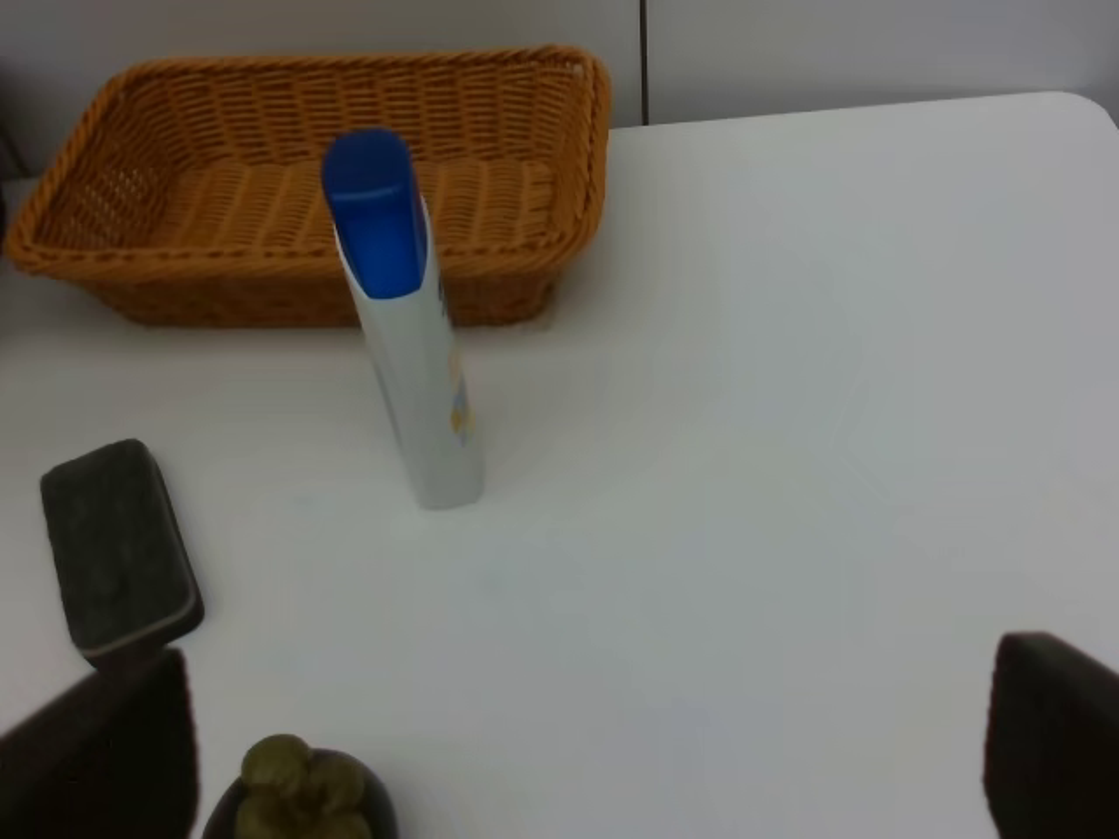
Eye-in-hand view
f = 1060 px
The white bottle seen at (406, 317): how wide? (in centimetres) 3.2 centimetres
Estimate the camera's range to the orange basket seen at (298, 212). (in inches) 24.5 inches
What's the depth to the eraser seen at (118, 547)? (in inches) 17.4 inches
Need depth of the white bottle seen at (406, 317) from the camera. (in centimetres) 37.9 centimetres
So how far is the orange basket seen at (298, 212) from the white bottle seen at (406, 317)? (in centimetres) 27.4 centimetres
